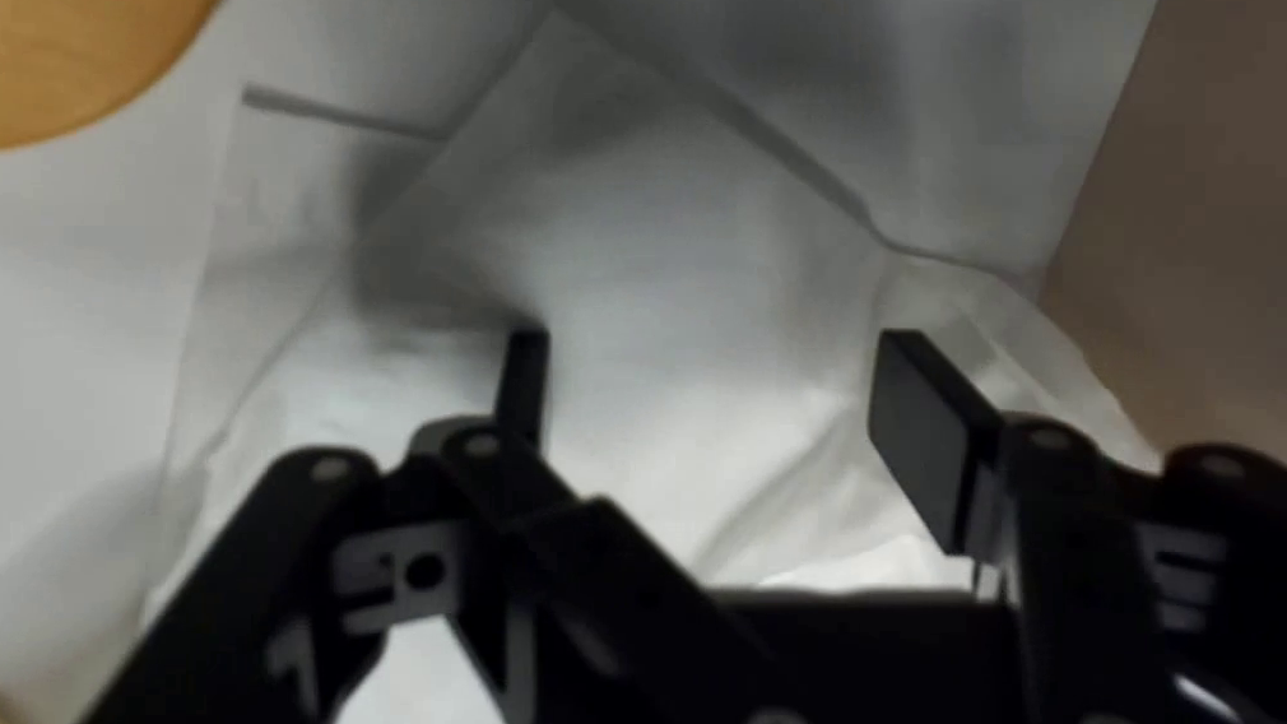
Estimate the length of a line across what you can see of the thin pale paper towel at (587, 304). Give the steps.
True size ~ 14.9 cm
Edges: (202, 313), (1017, 295)
Size in the image = sqrt((1017 - 202)**2 + (313 - 295)**2) = 815 px
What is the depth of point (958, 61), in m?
0.152
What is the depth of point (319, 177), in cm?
13.9
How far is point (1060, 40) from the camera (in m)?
0.154
